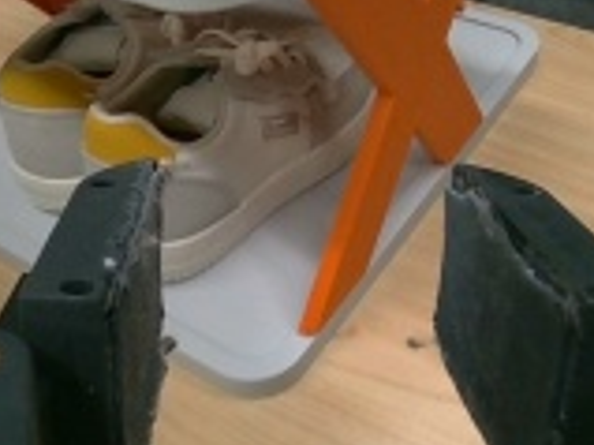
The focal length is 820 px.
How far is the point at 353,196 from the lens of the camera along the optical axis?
11.18 inches

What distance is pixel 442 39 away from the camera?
11.52 inches

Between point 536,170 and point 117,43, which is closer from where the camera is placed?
point 117,43

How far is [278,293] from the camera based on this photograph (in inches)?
12.35

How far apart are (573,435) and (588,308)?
14 millimetres

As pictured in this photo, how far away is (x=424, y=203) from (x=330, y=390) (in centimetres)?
9.4

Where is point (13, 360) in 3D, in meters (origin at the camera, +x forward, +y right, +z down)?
(0.069, -0.024, 0.012)

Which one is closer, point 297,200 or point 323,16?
point 323,16

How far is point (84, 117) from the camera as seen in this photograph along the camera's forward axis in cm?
31.7

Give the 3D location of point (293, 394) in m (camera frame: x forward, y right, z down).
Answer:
(0.296, -0.002, 0.062)

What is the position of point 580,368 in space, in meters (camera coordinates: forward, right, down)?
(0.078, 0.026, 0.014)

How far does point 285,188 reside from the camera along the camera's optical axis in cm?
33.5

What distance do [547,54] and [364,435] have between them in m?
0.242

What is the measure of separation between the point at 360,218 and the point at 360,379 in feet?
0.193

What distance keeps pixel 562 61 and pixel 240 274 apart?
21.6cm

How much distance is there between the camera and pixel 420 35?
0.903 feet

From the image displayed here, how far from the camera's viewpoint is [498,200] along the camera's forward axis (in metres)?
0.097

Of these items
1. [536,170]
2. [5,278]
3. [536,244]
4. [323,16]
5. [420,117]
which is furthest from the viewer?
[536,170]

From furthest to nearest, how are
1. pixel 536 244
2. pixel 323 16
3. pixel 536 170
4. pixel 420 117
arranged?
1. pixel 536 170
2. pixel 420 117
3. pixel 323 16
4. pixel 536 244

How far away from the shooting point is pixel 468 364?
3.94 inches

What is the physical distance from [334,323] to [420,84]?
9.3 centimetres

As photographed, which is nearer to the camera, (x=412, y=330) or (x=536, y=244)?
(x=536, y=244)

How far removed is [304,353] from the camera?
0.966ft
